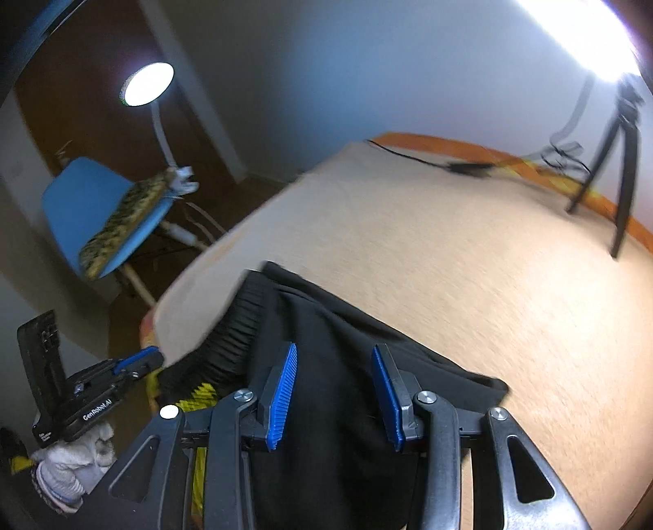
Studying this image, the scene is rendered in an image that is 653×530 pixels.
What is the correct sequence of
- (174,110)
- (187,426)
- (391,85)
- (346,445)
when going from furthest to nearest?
(174,110)
(391,85)
(346,445)
(187,426)

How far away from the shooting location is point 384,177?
0.345 metres

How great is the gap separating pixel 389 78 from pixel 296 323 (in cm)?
49.6

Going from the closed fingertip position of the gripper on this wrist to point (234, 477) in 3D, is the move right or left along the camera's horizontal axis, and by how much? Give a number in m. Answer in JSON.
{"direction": "left", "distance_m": 0.023}

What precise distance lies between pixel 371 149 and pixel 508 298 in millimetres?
371

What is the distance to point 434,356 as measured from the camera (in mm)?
169

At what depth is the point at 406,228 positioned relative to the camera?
26.5 cm

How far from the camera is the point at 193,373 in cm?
21.4

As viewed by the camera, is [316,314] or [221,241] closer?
[316,314]

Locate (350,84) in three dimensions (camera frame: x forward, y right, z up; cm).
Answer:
(44.9, 5.0, 46.1)

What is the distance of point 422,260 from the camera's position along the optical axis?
0.762 ft

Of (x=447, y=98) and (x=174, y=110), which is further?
(x=174, y=110)

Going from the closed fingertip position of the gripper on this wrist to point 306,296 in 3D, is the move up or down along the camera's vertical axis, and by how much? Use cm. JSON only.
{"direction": "up", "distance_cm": 2.5}

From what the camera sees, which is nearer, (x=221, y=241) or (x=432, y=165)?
(x=432, y=165)

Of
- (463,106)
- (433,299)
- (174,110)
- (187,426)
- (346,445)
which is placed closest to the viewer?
(187,426)

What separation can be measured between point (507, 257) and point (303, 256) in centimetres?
22.4

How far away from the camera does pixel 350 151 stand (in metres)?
0.440

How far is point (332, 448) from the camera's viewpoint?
0.142 meters

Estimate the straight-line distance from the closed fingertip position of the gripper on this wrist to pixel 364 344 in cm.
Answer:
5.6

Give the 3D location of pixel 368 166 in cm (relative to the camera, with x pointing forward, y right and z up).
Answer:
(38.1, 6.5, 19.1)

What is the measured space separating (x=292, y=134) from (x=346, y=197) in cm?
62.7

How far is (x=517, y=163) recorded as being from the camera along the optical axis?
0.283 meters

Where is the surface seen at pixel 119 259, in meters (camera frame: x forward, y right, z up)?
(0.443, -0.499, 0.055)

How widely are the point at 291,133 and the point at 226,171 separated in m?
0.759

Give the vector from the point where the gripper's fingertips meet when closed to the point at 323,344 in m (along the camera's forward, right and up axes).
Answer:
(0.059, -0.005, -0.010)

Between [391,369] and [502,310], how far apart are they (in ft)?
0.479

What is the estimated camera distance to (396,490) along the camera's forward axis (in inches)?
4.45
